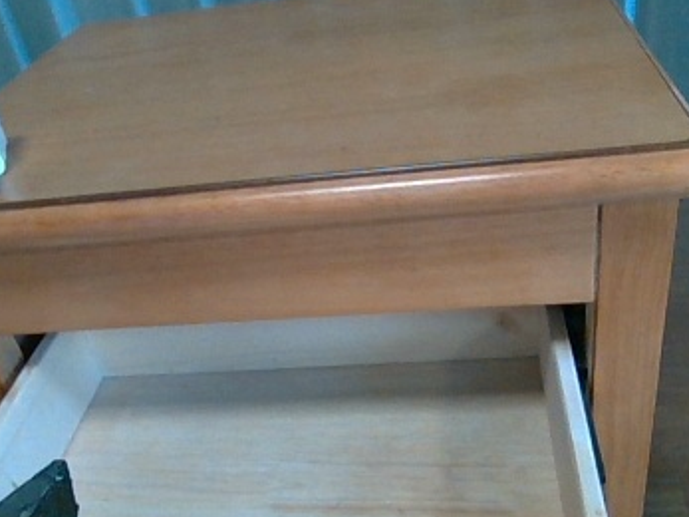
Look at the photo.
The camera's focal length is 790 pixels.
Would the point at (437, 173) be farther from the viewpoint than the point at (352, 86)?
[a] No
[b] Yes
[a] No
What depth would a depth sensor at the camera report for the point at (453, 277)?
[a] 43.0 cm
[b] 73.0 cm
[a] 43.0 cm
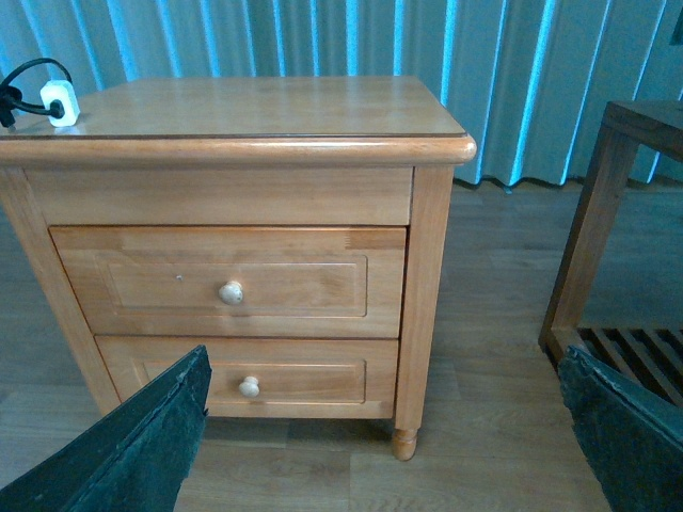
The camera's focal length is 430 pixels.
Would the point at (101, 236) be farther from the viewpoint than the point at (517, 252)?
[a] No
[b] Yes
[a] No
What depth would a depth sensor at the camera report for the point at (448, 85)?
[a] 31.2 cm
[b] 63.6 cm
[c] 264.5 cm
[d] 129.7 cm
[d] 129.7 cm
